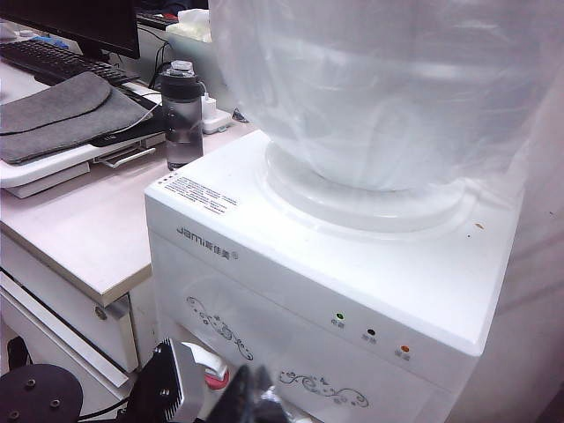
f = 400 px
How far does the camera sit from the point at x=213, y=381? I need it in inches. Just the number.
15.9

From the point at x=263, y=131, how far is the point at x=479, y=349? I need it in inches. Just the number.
8.5

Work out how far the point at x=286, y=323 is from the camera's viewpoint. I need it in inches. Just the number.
12.6

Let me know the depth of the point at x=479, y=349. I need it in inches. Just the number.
9.7

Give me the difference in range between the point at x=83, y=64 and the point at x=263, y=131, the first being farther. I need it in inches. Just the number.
27.0

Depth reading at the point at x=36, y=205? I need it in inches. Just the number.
25.8

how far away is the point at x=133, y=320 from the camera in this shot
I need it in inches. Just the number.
23.1

